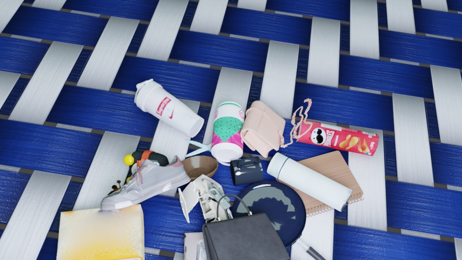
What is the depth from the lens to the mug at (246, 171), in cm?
114.9
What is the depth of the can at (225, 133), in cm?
120.4
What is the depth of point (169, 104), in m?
1.204
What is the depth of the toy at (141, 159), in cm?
113.3
